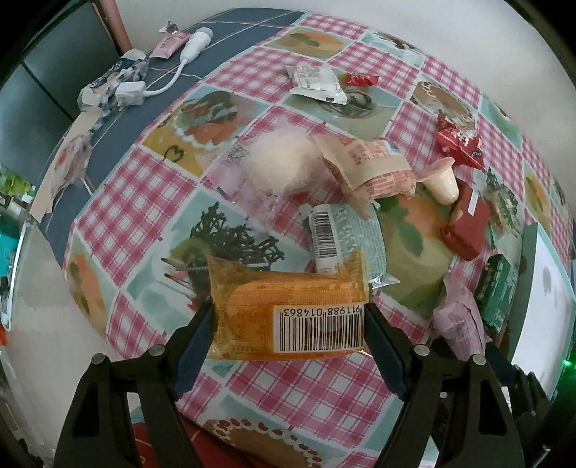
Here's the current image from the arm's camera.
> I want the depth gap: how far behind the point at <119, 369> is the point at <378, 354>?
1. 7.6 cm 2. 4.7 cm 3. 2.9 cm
3. 2.9 cm
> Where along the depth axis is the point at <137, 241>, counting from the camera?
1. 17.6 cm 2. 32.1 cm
1. 17.6 cm
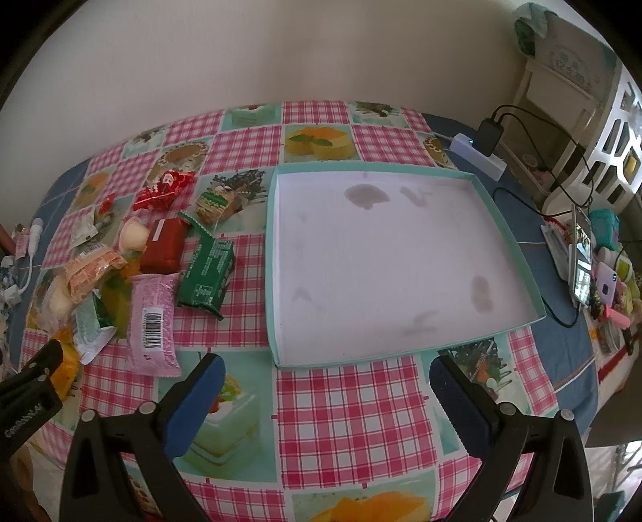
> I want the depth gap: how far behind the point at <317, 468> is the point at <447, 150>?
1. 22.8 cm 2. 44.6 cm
1. 22.8 cm
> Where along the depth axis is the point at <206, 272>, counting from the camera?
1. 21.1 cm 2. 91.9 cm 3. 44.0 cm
1. 21.1 cm
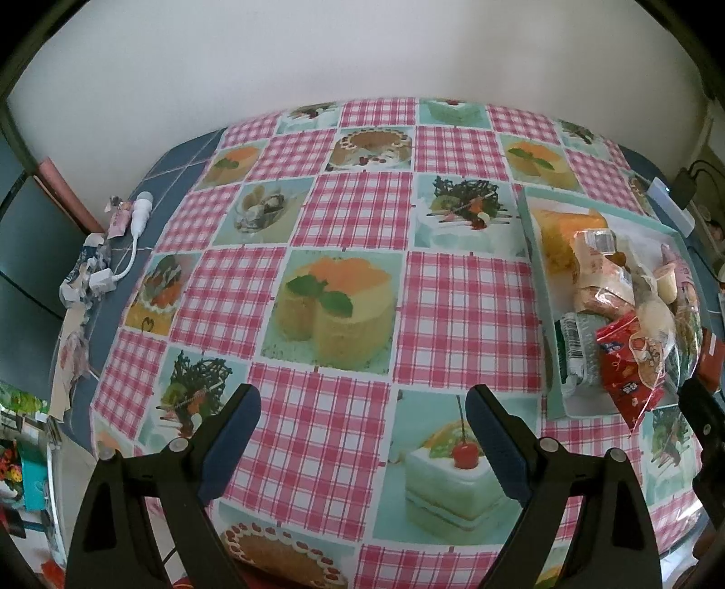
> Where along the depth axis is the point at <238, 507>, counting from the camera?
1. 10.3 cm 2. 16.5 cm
2. 16.5 cm
